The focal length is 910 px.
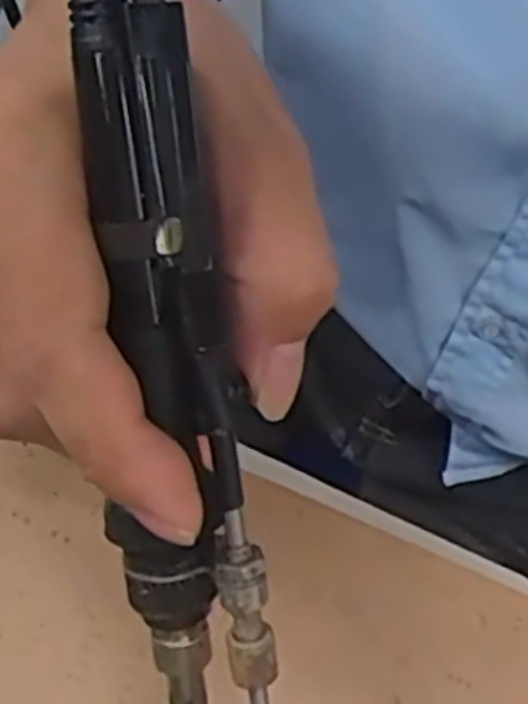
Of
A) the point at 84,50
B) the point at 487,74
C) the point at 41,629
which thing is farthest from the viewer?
the point at 487,74

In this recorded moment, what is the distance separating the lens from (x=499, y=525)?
47.2 cm

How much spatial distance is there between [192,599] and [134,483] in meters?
0.036

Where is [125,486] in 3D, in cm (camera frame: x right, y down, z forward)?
(-2.6, 2.5, 17.5)

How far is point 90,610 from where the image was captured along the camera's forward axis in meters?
0.255

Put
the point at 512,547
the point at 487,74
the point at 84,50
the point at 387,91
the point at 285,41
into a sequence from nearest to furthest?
1. the point at 84,50
2. the point at 487,74
3. the point at 387,91
4. the point at 285,41
5. the point at 512,547

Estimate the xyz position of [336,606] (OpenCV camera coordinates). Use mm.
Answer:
(20, 70, 259)

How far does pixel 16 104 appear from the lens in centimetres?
17.2

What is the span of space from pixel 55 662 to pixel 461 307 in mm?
209

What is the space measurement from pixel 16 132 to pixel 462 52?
0.166 metres

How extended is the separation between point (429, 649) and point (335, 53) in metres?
0.203

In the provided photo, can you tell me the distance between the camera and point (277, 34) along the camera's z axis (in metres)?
0.350

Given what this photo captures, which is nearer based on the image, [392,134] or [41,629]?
[41,629]

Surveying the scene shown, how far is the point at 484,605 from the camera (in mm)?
261

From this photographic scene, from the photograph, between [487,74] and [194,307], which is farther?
[487,74]

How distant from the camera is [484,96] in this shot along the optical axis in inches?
11.54

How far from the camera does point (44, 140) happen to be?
0.565ft

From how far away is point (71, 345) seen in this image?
167 mm

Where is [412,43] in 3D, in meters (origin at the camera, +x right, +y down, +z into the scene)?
(0.049, -0.102, 0.291)

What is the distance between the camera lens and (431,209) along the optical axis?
34.5cm

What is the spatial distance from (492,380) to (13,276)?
10.51 inches

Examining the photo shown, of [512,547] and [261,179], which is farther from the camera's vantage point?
[512,547]
